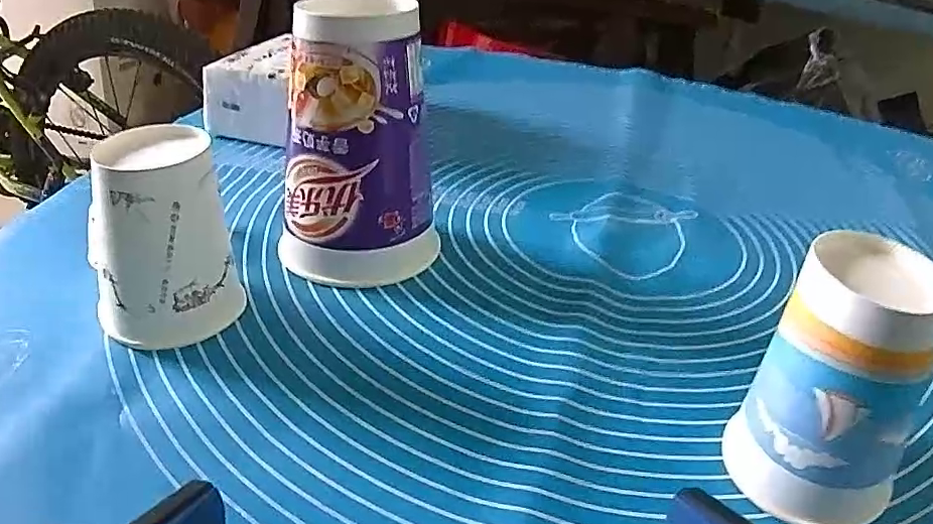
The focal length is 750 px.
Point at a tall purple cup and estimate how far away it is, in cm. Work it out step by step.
Pixel: (355, 139)
Opposite edges: (288, 140), (425, 140)
Apparent size = 425 − 288 = 137 px
Real size ≈ 6.1 cm
Depth = focal length × real size ÷ apparent size = 750 × 6.1 ÷ 137 = 33.4 cm
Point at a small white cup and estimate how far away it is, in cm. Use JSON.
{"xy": [162, 242], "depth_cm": 28.1}
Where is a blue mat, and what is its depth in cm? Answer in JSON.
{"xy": [550, 362], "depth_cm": 30.3}
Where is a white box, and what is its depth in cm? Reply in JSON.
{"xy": [245, 91], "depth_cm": 47.4}
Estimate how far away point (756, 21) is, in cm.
106.6
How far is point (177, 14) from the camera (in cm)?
137.3
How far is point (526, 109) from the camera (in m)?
0.562
